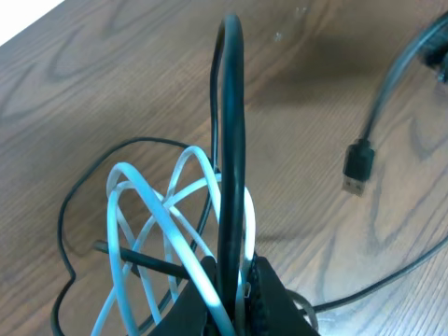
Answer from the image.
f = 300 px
> Please tell me the depth of the spot at (306, 196) as seen from the camera.
A) 36 cm
B) 25 cm
A) 36 cm
> Please tell me the depth of the spot at (289, 84) as seen from the camera.
A) 195 cm
B) 19 cm
C) 42 cm
D) 90 cm
C) 42 cm
> Please tell me the depth of the spot at (365, 62) as seen from the camera.
A) 30 cm
B) 21 cm
C) 43 cm
C) 43 cm
> Please tell me the depth of the spot at (400, 163) as seen from the camera.
A) 99 cm
B) 37 cm
C) 60 cm
B) 37 cm
> Please tell me the depth of the spot at (337, 81) as seen from the camera.
A) 42 cm
B) 26 cm
A) 42 cm
> Please tell me the depth of the spot at (37, 182) as seen from the camera.
A) 60 cm
B) 38 cm
B) 38 cm
